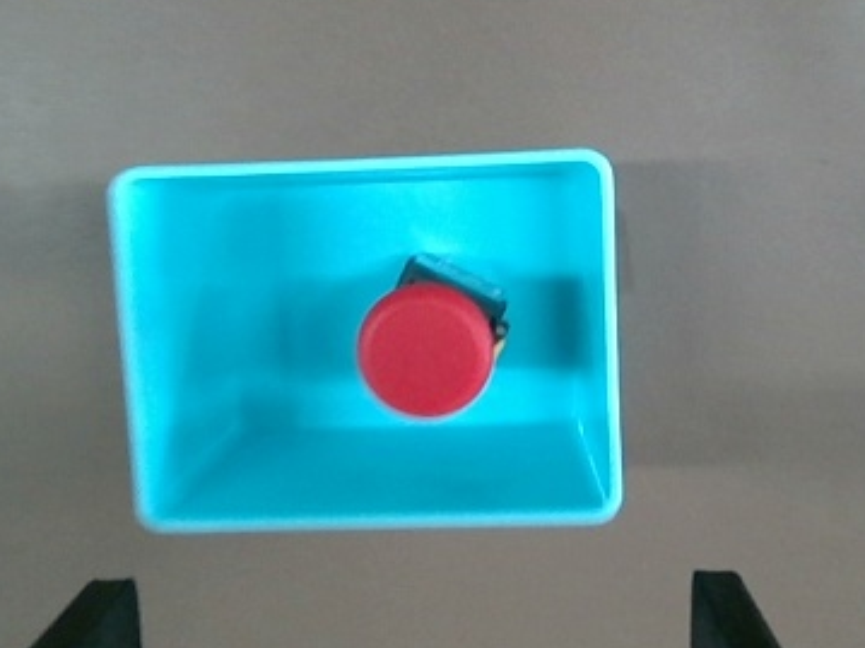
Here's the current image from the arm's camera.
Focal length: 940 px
[request] Tell me how far into the scene the red button at pixel column 422, row 352 sits, measured from the camera. Report lengths in mm. Leave out the unit.
[reply] 267
[request] Q: Based on the wrist camera image, which vertical direction must the end effector shift to point directly at the red button at pixel column 422, row 352?
[reply] up
